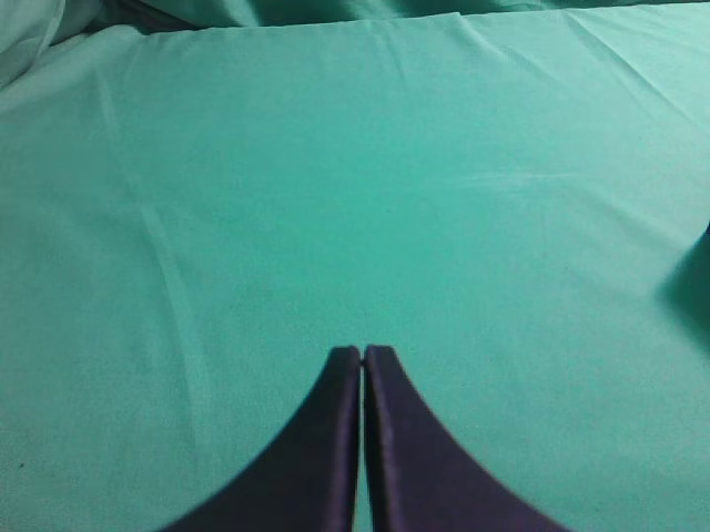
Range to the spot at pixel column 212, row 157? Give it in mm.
416 millimeters, roughly.
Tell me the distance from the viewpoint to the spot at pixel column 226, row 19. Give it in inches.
Close to 23.5 inches.
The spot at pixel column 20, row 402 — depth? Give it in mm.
It's 272 millimeters away.
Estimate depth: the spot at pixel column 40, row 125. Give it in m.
0.450 meters from the camera.
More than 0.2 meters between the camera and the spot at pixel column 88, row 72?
Yes.
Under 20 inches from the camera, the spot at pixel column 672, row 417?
Yes.
